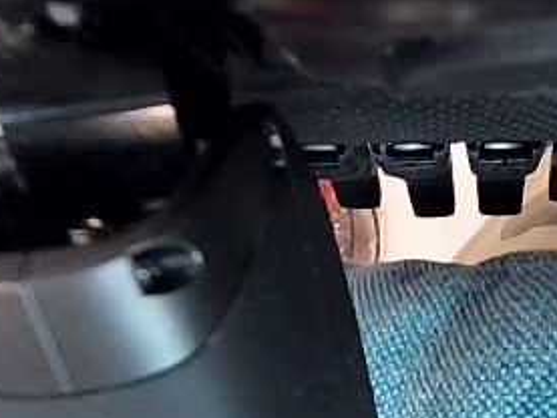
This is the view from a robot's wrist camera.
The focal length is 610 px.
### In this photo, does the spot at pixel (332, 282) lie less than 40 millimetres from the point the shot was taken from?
no

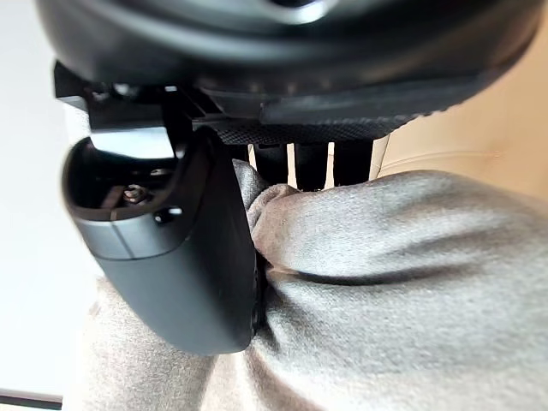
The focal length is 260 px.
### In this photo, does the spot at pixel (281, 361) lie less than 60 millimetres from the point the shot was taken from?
no

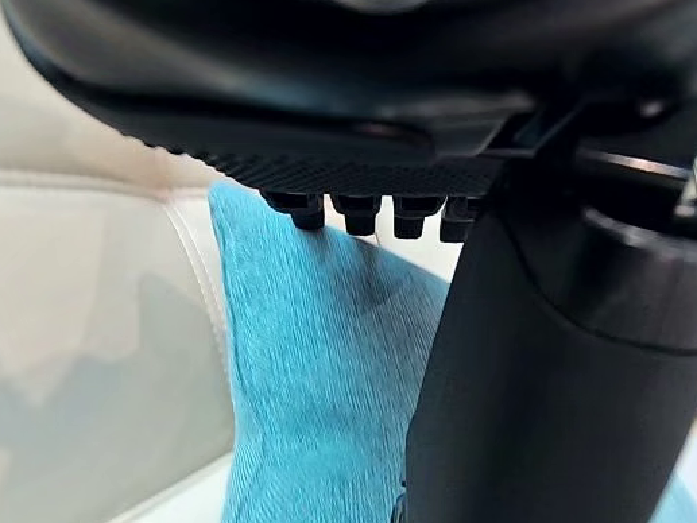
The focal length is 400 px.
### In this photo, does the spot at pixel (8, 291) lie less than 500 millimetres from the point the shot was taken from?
yes

